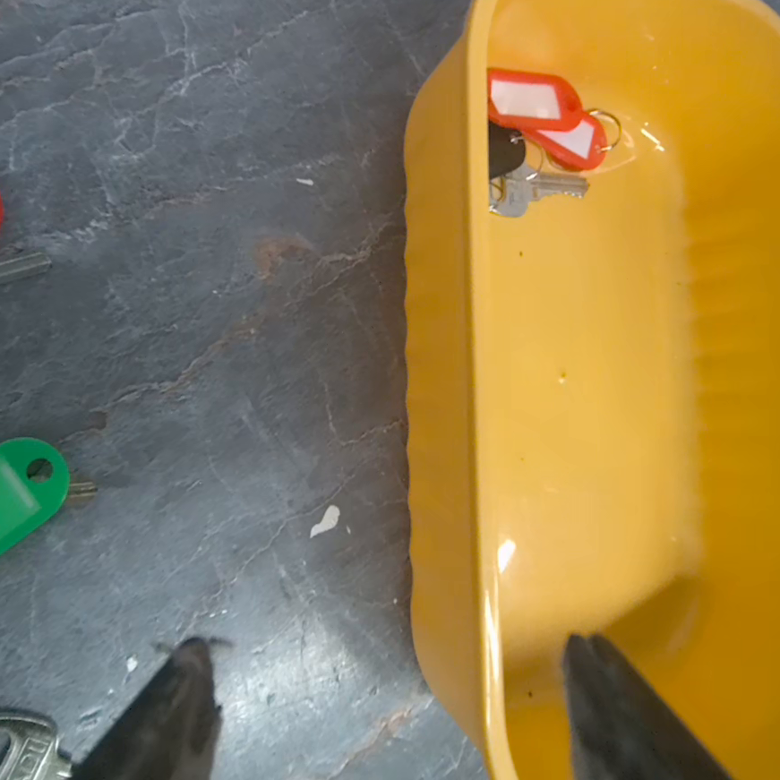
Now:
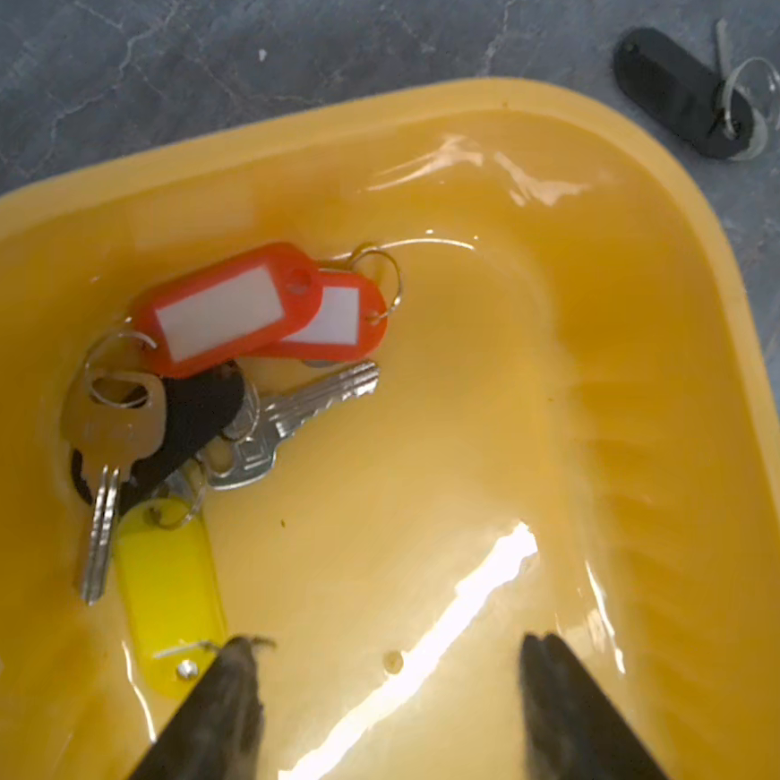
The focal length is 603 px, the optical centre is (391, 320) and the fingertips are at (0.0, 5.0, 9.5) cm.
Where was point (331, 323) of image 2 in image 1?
[577, 140]
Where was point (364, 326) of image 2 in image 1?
[592, 151]
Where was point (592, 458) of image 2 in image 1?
[687, 296]
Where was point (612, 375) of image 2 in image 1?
[714, 235]
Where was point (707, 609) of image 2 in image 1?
[765, 370]
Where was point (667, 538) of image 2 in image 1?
[737, 333]
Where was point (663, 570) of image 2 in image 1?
[728, 359]
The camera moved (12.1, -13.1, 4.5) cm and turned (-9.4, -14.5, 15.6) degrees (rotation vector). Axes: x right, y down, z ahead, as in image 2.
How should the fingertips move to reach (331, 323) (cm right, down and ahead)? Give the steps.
Same point in image 1: (577, 140)
Lens distortion: small
With the camera's turn undone = (577, 140) rotated by (9.4, 14.5, -15.6) degrees = (699, -79)
Shift in y = -79 - 323 = -402 px
Pixels from centre = -79 - 320 = -399 px
Depth = (focal length * move down - pixels from centre * move ahead) / shift = (603 * (-13.1) - (-399) * 4.5) / (-402) = (-7899.3 - (-1795.5)) / (-402) = -6103.8 / (-402) = 15.2 cm
Right of the camera = (x - centre x) * depth / focal length = (331 - 391) * 15.2 / 603 = -1.5 cm
Down from the camera = (y - centre y) * depth / focal length = (323 - 320) * 15.2 / 603 = 0.1 cm
From the fingertips = (right, down, depth) - fingertips = (-1.5, 0.1, 15.2) - (0.0, 5.0, 9.5) = (-1.5, -4.9, 5.7) cm
Between the fingers? no
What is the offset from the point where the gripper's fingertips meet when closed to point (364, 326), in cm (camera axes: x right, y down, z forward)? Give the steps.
Same point in image 1: (592, 151)
Lens distortion: small
With the camera's turn undone = (592, 151) rotated by (9.4, 14.5, -15.6) degrees = (721, -73)
Shift in y = -73 - 326 = -399 px
Pixels from centre = -73 - 320 = -393 px
Depth = (focal length * move down - pixels from centre * move ahead) / shift = (603 * (-13.1) - (-393) * 4.5) / (-399) = (-7899.3 - (-1768.5)) / (-399) = -6130.8 / (-399) = 15.4 cm
Right of the camera = (x - centre x) * depth / focal length = (364 - 391) * 15.4 / 603 = -0.7 cm
Down from the camera = (y - centre y) * depth / focal length = (326 - 320) * 15.4 / 603 = 0.2 cm
From the fingertips = (right, down, depth) - fingertips = (-0.7, 0.2, 15.4) - (0.0, 5.0, 9.5) = (-0.7, -4.8, 5.9) cm
Between the fingers? no
